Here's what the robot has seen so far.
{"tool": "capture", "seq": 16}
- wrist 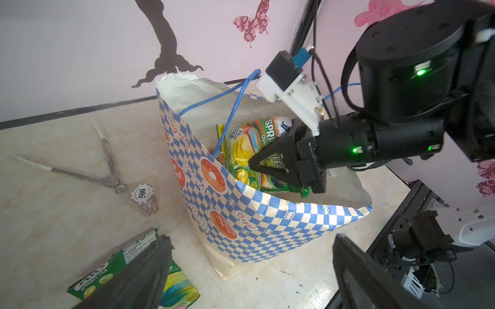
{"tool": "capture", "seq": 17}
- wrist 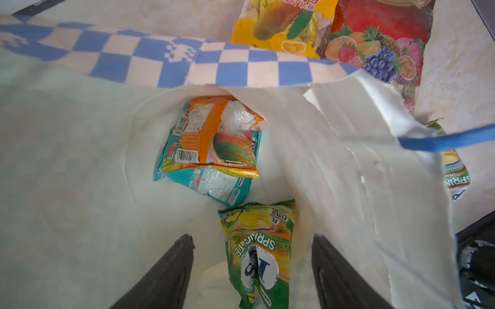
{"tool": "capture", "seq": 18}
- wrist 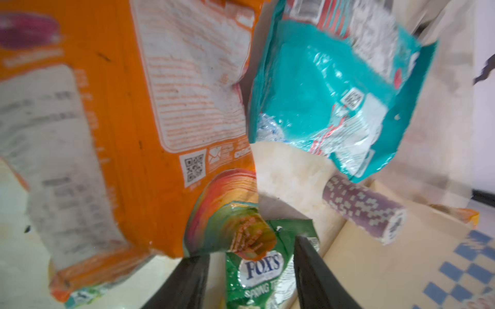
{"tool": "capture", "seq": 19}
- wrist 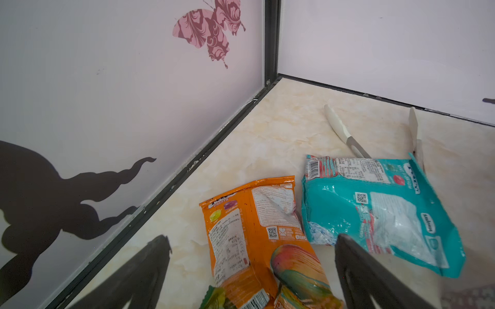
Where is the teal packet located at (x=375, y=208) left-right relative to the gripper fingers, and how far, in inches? Right: 5.5 inches
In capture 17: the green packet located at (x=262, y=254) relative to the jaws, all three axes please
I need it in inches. Right: 0.6 inches; down: 4.6 inches; forward: 2.8 inches
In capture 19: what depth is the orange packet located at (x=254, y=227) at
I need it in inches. 7.0 inches
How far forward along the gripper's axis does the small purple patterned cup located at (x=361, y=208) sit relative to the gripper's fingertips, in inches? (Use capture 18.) 2.5 inches
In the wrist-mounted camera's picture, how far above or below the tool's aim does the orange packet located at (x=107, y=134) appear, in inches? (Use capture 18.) Up: 2.6 inches
